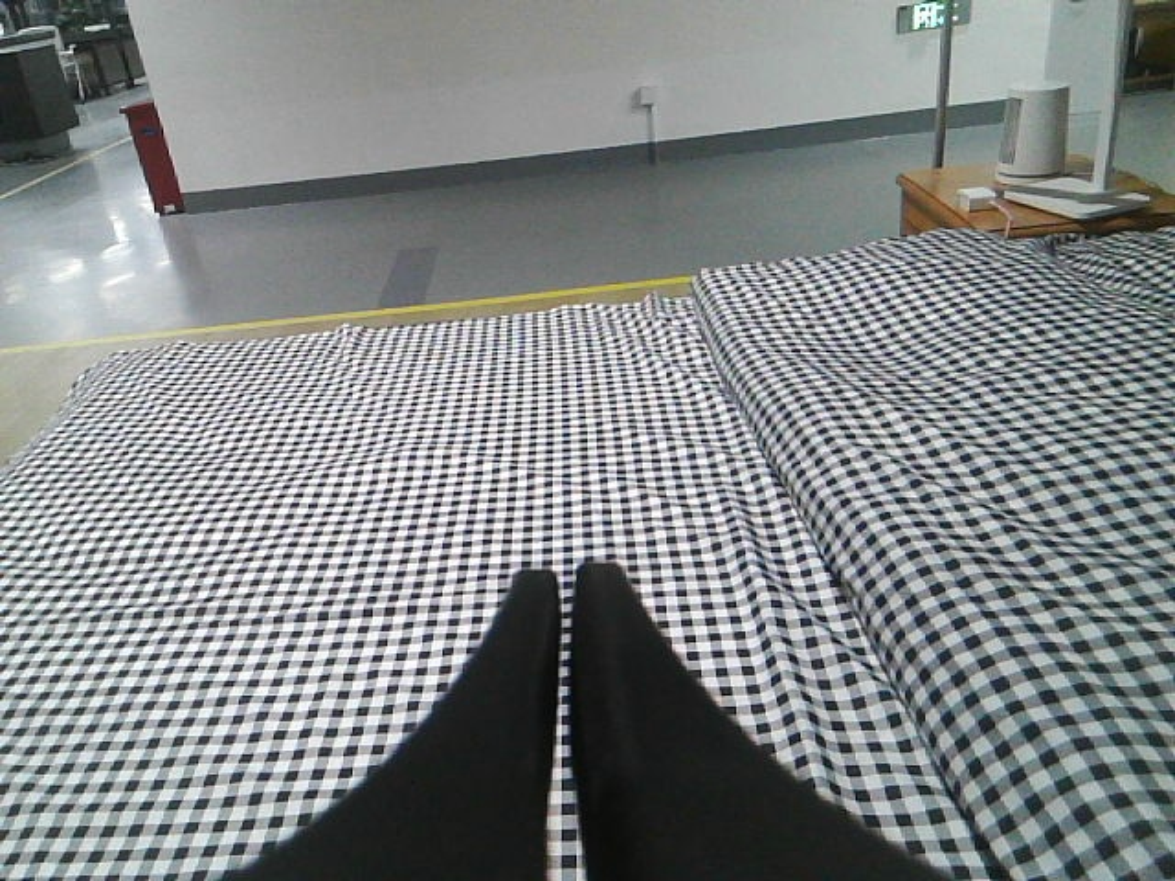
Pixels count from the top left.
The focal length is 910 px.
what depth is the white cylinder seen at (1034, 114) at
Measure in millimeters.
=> 1779mm
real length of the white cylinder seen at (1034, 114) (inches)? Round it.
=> 7in
